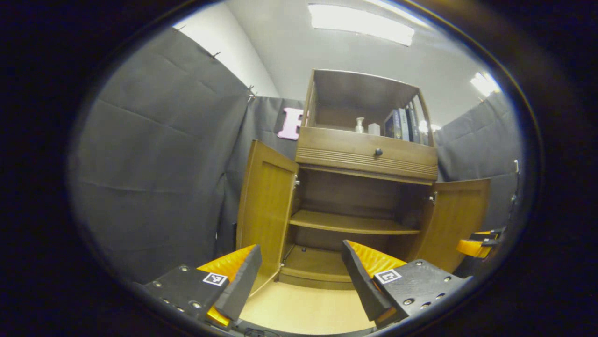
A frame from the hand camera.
(1) Range to the dark knob seen at [378, 152] (centimeters)? Number only.
Solution: 49.0
(2) What's the camera depth reading for the shoe cabinet seen at [364, 187] (centimeters)? Number only.
Solution: 81.4
(3) the depth at the point at [224, 155] (centimeters)? Number only.
Solution: 108.1
(4) depth from camera for the point at [245, 121]
Use centimeters. Number only.
Solution: 126.1
(5) Out of the point at [358, 240] and the point at [245, 195], which one is the farther away?
Solution: point at [358, 240]
(6) Does the point at [410, 219] appear deeper in the image than the point at [271, 195]? Return a boolean.
Solution: True
